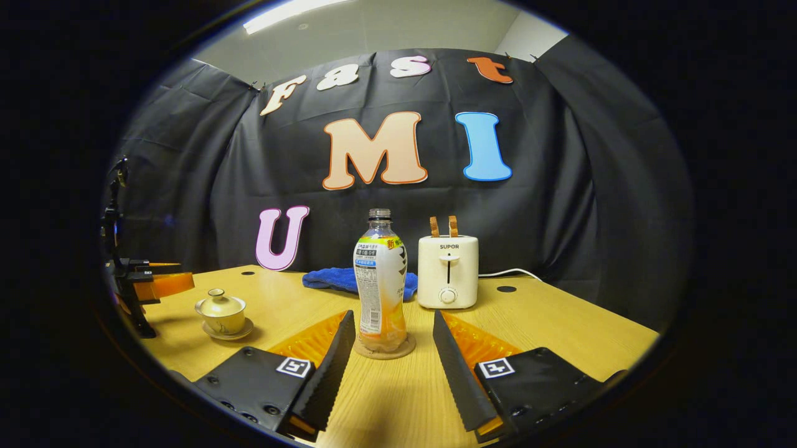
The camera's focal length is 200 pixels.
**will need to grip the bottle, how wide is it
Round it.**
Approx. 5 centimeters

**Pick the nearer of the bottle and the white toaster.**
The bottle

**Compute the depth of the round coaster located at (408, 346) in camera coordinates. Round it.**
Approx. 24 centimeters

